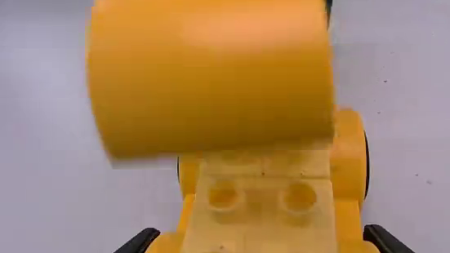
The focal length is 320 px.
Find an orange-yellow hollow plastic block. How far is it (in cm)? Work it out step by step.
Pixel: (209, 52)
Opposite edges: (88, 48), (326, 28)
Size in pixels = √((326 - 88)² + (48 - 28)²) = 239 px
True size ≈ 3.1 cm
Distance = focal length · true size / size in pixels = 320 · 3.1 / 239 = 4.2 cm
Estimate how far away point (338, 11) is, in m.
0.215
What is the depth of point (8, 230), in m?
0.115
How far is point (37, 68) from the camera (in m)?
0.184
